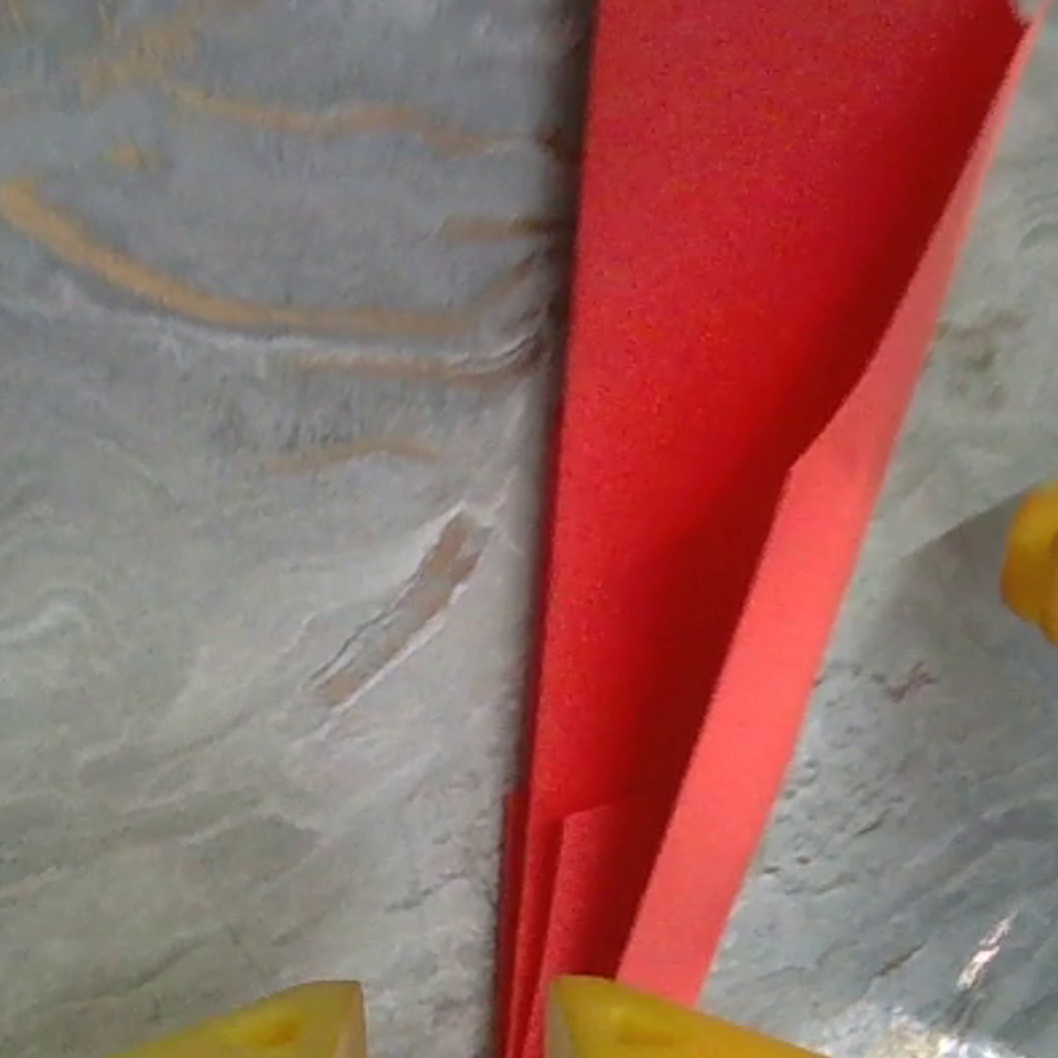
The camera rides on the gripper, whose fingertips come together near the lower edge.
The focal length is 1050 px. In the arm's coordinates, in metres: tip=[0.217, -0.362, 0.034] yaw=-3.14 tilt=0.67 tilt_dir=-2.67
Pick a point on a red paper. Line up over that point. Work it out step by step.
Red paper: at (786, 153)
Spot straight below the gripper: (348, 961)
Offset right in the image: about 0.054 m
Offset up in the image: about 0.085 m
Image right, in the arm's axes = (cos(yaw), sin(yaw)) = (cos(-3.14), sin(-3.14)) = (-1.000, -0.002)
Image up, in the arm's axes = (-sin(yaw), cos(yaw)) = (0.002, -1.000)
Move = offset right * image right + offset up * image up = 0.054 * (-1.000, -0.002) + 0.085 * (0.002, -1.000) = (-0.054, -0.085) m
New position = tip + move = (0.217, -0.362) + (-0.054, -0.085) = (0.163, -0.447) m
Length of the move = sqrt((-0.054)^2 + (-0.085)^2) = 0.101 m
Lined up to begin with (within 0.02 m)? 0.101 >= 0.02, so no
